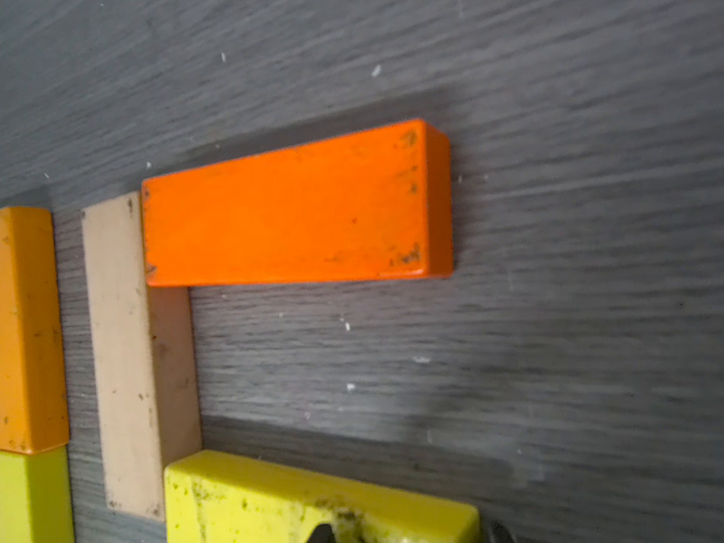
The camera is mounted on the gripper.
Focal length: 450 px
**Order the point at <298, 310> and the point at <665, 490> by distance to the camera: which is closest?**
the point at <665, 490>

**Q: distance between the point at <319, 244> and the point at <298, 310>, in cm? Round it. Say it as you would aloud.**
three centimetres

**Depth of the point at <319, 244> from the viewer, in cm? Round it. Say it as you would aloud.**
ten centimetres

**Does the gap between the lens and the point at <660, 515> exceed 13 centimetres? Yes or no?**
no

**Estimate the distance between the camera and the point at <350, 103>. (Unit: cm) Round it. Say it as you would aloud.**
eleven centimetres

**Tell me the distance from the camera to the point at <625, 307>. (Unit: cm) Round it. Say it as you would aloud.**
eight centimetres

